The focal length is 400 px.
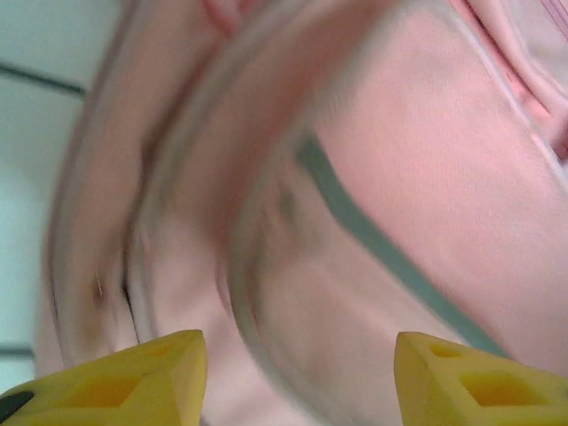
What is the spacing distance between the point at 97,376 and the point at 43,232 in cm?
9.8

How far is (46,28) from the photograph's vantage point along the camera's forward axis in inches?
5.62

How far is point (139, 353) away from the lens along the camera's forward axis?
0.259 ft

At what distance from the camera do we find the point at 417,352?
0.079 m

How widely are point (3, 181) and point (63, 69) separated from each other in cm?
4.6

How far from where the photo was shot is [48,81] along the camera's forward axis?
0.475 feet

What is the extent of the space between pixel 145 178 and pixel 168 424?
9.5 cm

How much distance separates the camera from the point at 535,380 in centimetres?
6.7

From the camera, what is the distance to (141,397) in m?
0.064

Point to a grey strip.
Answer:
(375, 234)

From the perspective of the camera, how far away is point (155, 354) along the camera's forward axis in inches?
3.09

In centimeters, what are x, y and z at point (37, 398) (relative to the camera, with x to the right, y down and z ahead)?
(-3.9, 2.9, 6.4)

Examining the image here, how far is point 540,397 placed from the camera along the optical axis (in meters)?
0.063

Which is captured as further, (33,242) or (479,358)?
(33,242)

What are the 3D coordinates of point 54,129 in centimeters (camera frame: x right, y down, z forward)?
(-8.5, -3.1, 14.7)

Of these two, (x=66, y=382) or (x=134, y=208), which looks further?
(x=134, y=208)

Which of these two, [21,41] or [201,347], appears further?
[21,41]
